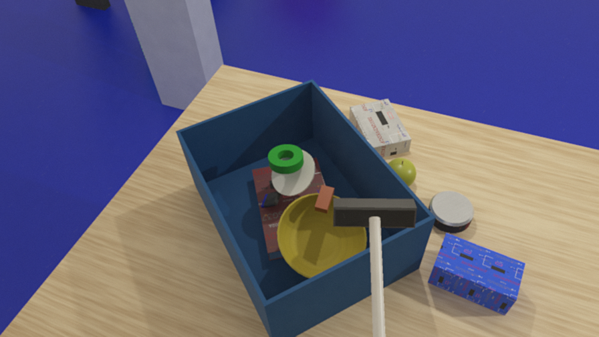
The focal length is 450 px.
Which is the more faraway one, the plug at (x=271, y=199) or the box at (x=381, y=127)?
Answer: box
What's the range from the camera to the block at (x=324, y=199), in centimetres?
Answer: 80.9
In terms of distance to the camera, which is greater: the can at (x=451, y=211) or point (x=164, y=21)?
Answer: point (x=164, y=21)
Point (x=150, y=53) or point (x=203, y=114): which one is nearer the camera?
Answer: point (x=203, y=114)
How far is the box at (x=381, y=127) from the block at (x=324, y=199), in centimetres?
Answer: 30.0
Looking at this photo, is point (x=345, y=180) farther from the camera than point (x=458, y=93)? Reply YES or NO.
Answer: NO
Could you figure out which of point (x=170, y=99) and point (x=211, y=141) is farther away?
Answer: point (x=170, y=99)
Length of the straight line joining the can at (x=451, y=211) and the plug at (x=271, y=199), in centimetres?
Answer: 35.3
